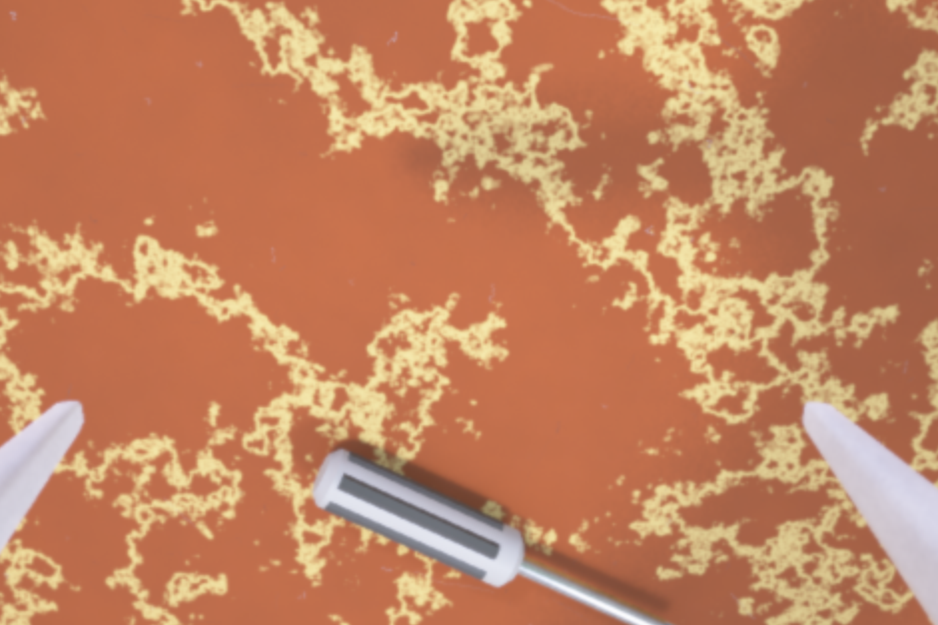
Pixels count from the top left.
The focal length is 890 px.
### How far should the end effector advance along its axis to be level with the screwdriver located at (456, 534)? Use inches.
5.1 in

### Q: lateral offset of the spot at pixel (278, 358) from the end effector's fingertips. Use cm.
5.2 cm left

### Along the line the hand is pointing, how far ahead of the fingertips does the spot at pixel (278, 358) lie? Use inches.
5.8 in

